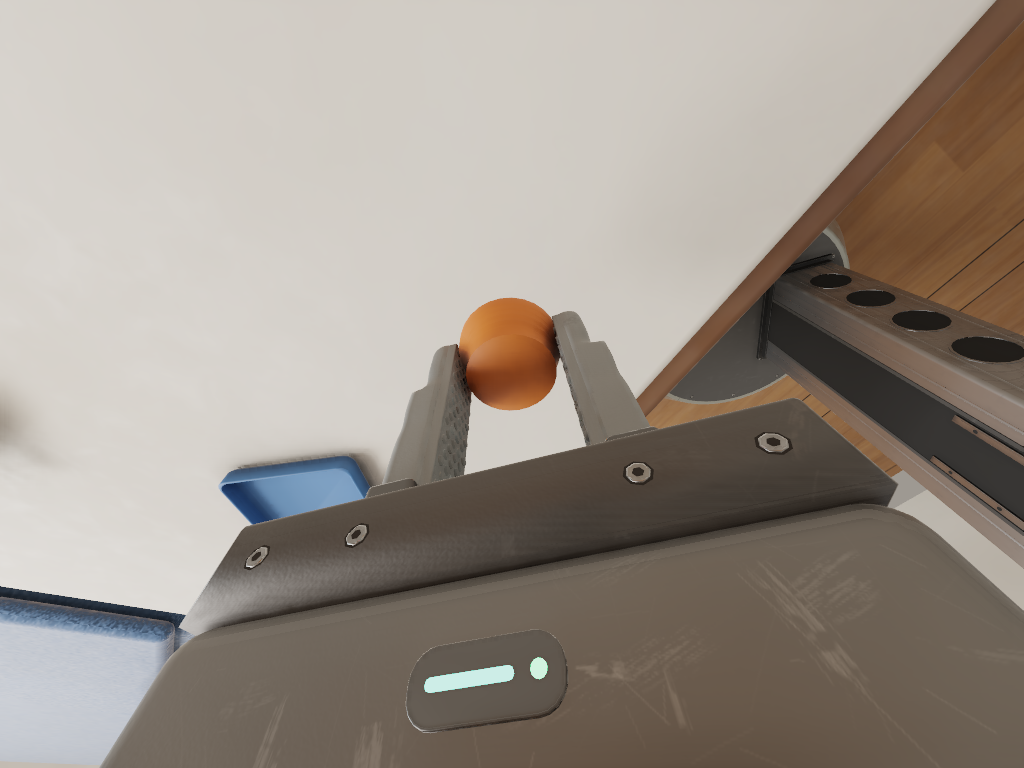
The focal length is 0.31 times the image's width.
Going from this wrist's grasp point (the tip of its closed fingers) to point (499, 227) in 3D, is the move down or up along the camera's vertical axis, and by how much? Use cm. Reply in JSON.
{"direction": "up", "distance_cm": 8.1}

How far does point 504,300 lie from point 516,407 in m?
0.042

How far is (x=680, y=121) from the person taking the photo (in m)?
0.193

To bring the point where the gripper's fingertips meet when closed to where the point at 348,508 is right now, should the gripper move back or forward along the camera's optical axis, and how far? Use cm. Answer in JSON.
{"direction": "back", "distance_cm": 8.1}

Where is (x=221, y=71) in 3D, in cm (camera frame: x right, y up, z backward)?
(-14.1, 15.1, -17.4)

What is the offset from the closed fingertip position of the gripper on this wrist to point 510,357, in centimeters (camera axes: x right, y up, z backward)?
(0.0, -0.5, 2.4)

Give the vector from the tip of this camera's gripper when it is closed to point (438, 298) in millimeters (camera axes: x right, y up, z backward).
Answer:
(-49, 43, -91)

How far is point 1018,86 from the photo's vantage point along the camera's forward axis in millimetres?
817

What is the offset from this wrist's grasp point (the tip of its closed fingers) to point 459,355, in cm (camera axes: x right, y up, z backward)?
(-2.0, -0.3, 0.6)

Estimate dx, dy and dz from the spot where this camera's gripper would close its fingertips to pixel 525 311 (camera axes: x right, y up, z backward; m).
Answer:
(0.006, 0.013, 0.016)

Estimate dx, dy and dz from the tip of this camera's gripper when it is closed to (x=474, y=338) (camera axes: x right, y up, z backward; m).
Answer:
(-0.013, 0.003, 0.015)

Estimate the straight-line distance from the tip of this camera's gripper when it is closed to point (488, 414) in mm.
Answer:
157

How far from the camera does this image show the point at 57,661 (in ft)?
3.727

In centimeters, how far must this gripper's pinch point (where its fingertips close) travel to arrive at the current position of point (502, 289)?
10.2

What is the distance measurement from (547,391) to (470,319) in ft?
0.136

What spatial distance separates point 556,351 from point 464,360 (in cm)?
3.7

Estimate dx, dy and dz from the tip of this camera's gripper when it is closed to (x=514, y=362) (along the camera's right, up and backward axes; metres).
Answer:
(0.002, -0.007, 0.023)

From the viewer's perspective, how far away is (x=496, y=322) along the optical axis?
0.134 metres

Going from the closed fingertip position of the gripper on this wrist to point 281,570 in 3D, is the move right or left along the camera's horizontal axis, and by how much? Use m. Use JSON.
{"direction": "left", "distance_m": 0.040}

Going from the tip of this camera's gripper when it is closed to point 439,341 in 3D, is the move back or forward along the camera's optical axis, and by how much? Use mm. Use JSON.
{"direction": "forward", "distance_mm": 110}
